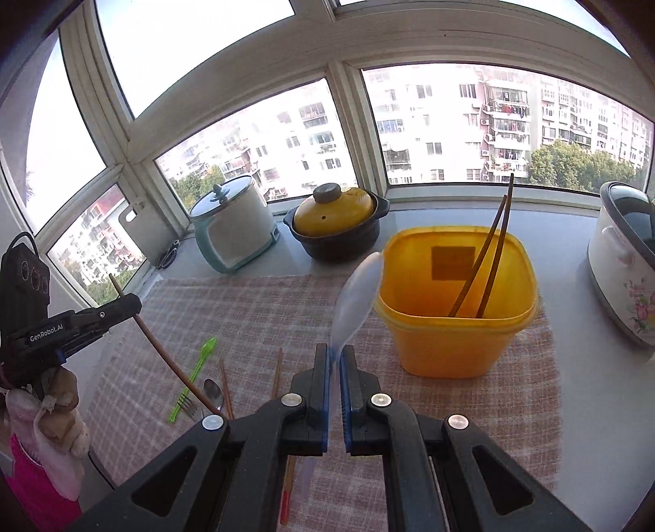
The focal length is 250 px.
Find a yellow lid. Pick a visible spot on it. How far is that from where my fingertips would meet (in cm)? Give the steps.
Where the fingertips would meet: pixel (332, 354), depth ≈ 12.9 cm
Yellow lid: pixel (330, 211), depth ≈ 40.0 cm
Ahead = object depth − fingertip depth = 40.0 − 12.9 = 27.1 cm
Right of the fingertips ≈ 0.0 cm
Down from the fingertips ≈ -15.6 cm
Total distance = √(ahead² + right² + down²) = √(27.1² + 0.0² + (-15.6)²) = 31.3 cm
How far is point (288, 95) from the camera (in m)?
0.43
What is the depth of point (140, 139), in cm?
49.7
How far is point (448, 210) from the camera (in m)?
0.48
